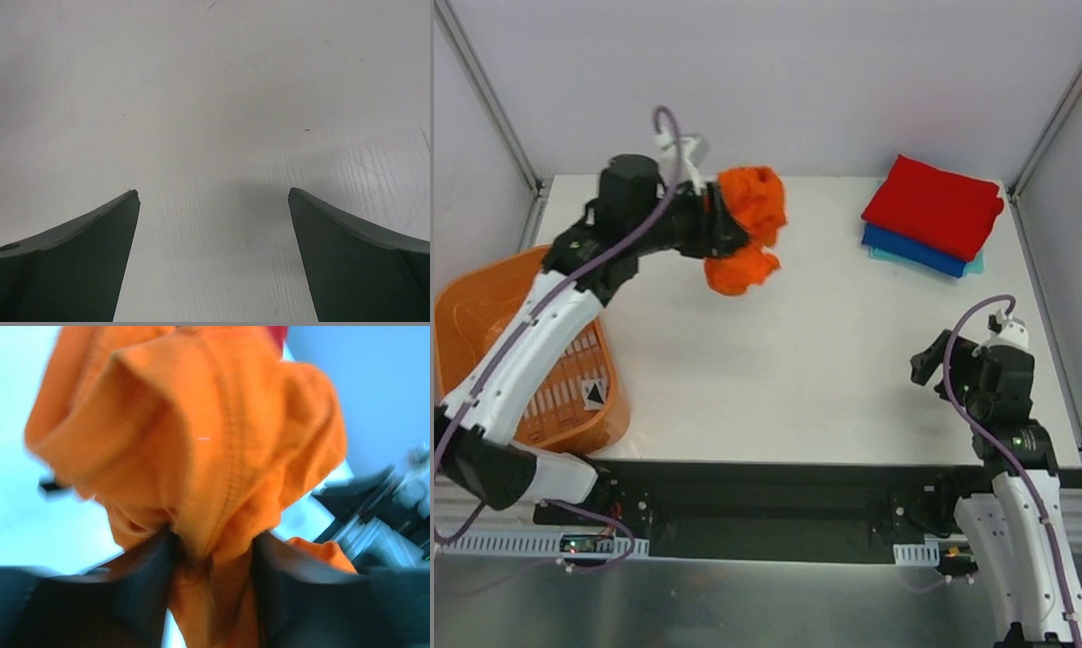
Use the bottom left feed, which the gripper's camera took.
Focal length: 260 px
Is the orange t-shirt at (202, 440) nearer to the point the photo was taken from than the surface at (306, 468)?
yes

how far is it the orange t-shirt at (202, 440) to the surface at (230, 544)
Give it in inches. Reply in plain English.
The distance separating the orange t-shirt at (202, 440) and the surface at (230, 544) is roughly 1.7 in.

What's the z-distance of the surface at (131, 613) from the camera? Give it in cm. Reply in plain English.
From the lens, the surface at (131, 613) is about 6.1 cm away.

